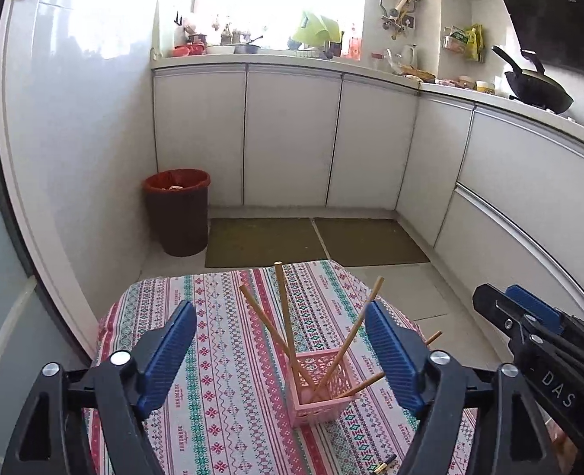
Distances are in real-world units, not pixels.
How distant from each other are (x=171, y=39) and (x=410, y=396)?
4.660 feet

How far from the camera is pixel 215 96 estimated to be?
94.7 centimetres

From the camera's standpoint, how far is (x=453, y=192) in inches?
35.92

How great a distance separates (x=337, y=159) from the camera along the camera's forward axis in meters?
1.184

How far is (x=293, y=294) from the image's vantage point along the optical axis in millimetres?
531

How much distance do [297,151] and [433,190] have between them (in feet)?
2.072

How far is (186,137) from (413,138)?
1058 millimetres

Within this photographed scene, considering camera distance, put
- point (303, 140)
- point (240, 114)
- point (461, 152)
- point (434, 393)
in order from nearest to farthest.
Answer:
point (434, 393) < point (461, 152) < point (240, 114) < point (303, 140)

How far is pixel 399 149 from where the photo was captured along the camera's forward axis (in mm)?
1192

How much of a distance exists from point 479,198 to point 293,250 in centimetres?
77.9

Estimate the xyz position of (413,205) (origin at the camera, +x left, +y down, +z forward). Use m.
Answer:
(-0.596, -0.155, 1.211)

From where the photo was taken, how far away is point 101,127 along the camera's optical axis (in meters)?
0.542

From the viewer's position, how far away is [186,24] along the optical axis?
1090 millimetres

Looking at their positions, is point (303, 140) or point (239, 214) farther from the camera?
point (239, 214)

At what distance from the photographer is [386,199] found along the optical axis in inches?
52.95

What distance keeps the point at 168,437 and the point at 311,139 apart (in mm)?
1136

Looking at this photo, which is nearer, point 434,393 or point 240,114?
point 434,393

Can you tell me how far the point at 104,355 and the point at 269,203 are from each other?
1.015m

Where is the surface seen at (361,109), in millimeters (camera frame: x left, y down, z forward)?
(-314, -567, 1063)

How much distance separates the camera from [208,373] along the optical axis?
36.6 centimetres

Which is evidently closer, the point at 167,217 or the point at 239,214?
the point at 167,217

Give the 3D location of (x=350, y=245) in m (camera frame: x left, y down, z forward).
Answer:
(-0.270, 0.035, 1.206)

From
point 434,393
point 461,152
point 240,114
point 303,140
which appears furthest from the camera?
point 303,140
